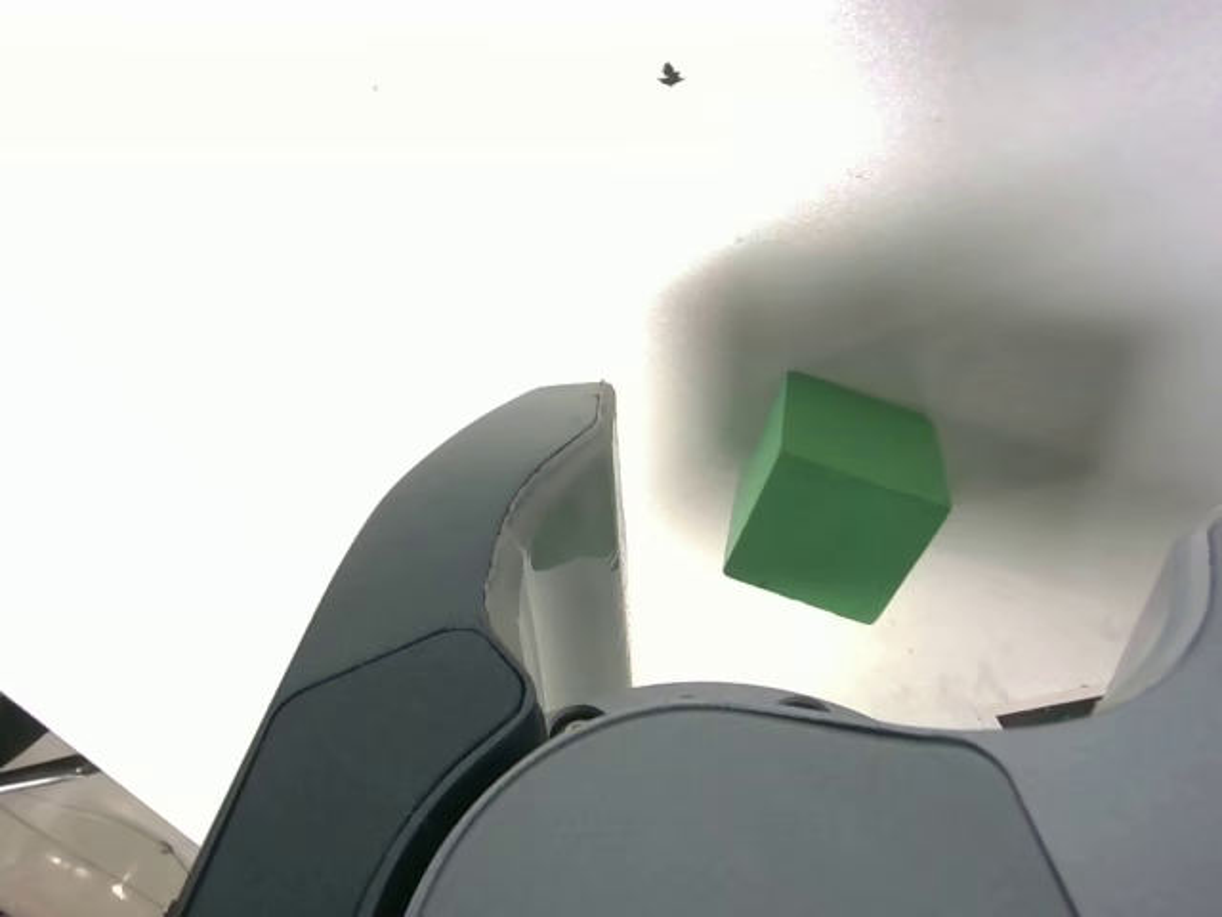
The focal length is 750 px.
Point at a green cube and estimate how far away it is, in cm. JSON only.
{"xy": [839, 495], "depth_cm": 16.7}
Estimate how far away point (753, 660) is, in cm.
25.8
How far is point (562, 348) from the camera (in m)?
0.208
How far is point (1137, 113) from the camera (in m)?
0.147
